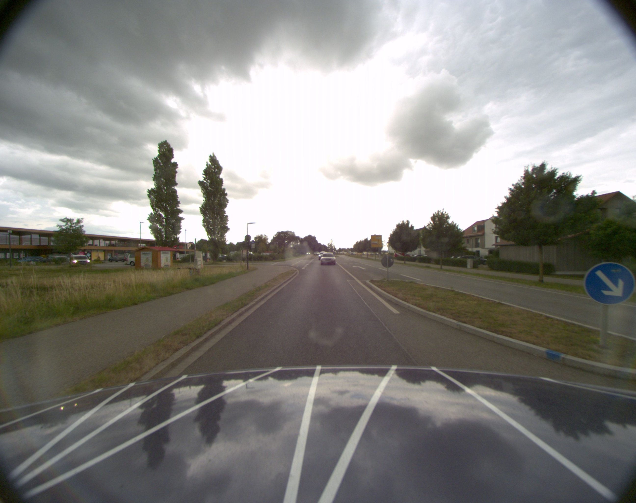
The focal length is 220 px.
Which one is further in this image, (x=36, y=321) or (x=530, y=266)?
(x=530, y=266)

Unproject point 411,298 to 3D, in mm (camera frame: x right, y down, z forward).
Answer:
(3065, 1482, 7455)

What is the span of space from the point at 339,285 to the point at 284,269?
10.8 meters

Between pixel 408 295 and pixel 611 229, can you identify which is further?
pixel 611 229

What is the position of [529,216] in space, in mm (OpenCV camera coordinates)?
(12018, -2161, 12752)

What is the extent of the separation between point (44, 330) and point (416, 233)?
39.0 metres

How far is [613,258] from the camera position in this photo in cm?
1768

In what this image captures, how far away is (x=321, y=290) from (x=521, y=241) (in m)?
12.6

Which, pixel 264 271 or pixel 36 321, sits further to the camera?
pixel 264 271

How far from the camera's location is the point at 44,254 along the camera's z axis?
58562 millimetres

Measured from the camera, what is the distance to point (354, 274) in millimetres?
15687

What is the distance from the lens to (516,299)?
7.84m

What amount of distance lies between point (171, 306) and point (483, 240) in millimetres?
59071

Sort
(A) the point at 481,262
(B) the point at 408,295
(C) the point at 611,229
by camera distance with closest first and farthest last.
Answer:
(B) the point at 408,295 < (C) the point at 611,229 < (A) the point at 481,262

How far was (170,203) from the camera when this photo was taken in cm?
3103

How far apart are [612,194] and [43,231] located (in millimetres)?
113701

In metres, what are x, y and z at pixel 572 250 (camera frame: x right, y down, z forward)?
(21.73, -0.27, 19.14)

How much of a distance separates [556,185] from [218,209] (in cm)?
3189

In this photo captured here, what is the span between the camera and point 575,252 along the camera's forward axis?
19148mm

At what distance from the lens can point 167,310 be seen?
6.72m

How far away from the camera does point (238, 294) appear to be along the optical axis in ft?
29.4

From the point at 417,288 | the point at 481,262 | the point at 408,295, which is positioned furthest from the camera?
the point at 481,262

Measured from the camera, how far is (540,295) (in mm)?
8788
